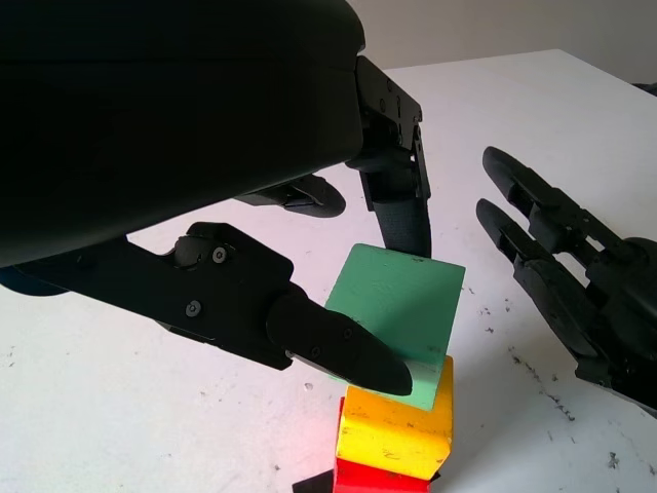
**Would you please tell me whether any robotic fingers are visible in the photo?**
Yes, there are

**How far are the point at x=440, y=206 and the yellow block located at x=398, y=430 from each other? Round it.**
13 in.

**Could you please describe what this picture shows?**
Black robotic fingers hold a green block just above a yellow block and a red one on a marked white table, with another black robotic hand at the right.

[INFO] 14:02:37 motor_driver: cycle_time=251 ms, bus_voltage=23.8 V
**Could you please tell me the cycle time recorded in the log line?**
251 ms

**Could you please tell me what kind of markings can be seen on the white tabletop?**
Small dark specks and scuffs

